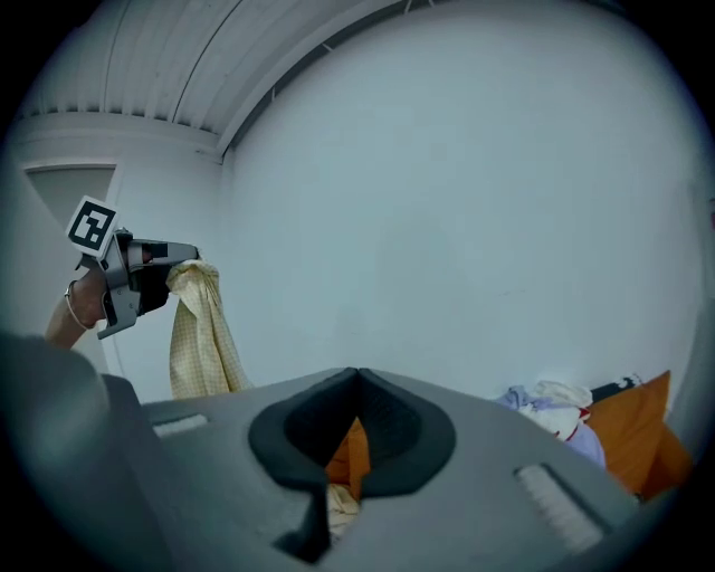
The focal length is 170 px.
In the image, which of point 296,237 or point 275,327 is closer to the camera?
point 296,237

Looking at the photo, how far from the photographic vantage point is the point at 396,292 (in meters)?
0.540

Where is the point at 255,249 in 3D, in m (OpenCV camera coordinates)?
(-0.661, -0.221, 0.958)

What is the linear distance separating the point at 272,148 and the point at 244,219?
1.749ft

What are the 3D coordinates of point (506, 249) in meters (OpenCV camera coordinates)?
(0.398, -0.094, 0.360)

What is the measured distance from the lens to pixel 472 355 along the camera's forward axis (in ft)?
1.399

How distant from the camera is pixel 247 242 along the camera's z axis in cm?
101.0

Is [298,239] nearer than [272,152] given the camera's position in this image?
Yes

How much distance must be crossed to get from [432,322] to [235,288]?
1.400 m

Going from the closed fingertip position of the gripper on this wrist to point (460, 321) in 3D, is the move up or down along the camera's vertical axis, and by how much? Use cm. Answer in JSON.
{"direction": "down", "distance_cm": 5.5}

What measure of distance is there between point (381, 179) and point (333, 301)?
0.495 meters

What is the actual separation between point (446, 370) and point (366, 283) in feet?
1.303

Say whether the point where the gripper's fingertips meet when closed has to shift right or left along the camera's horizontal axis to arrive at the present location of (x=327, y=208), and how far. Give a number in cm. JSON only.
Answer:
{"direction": "left", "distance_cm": 12.2}

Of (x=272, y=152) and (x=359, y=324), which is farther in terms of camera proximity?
(x=272, y=152)

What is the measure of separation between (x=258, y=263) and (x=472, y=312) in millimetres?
1098

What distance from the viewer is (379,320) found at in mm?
580

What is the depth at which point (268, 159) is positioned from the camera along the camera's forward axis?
0.869 m

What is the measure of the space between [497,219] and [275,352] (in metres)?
1.227

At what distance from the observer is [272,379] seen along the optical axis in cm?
101.5

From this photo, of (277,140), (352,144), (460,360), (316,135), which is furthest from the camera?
(277,140)

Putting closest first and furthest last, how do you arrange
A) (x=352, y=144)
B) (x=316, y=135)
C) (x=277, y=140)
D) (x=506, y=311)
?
(x=506, y=311) < (x=352, y=144) < (x=316, y=135) < (x=277, y=140)

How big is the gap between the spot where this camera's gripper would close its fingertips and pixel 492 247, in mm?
485

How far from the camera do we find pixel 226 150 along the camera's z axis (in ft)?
3.729

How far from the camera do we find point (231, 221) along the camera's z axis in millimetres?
1146

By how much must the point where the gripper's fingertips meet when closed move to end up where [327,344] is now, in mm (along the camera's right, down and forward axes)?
(-132, 216, 610)

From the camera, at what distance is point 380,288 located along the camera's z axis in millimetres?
567

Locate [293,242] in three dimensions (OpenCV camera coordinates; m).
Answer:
(-0.320, -0.202, 0.773)
